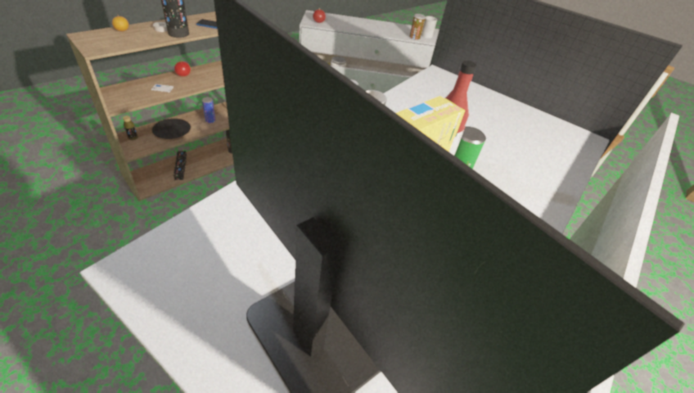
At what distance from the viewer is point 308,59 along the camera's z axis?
0.36 metres

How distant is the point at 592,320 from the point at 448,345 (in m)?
0.15

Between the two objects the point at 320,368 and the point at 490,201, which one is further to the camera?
the point at 320,368

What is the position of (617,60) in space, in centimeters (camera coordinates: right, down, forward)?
(78.9, -39.8, 111.6)

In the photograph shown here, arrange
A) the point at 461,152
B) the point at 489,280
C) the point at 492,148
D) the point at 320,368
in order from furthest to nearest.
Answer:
the point at 492,148 → the point at 461,152 → the point at 320,368 → the point at 489,280

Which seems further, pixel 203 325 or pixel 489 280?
pixel 203 325

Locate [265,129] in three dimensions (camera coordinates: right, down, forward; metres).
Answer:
(-0.106, -0.087, 0.496)

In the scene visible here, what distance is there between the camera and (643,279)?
6.502 feet

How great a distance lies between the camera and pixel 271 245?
78.2 cm

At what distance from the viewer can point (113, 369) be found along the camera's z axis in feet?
4.56

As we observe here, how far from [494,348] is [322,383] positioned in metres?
0.37

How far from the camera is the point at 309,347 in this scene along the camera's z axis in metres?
0.60

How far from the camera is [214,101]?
2720 mm

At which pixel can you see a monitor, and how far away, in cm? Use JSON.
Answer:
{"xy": [407, 246], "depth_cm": 33.9}

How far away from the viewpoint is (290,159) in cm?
46.9

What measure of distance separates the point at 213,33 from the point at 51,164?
121.6 centimetres

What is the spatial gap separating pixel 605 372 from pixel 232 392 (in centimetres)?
51.6

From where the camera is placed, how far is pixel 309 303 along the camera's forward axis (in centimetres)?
52.6
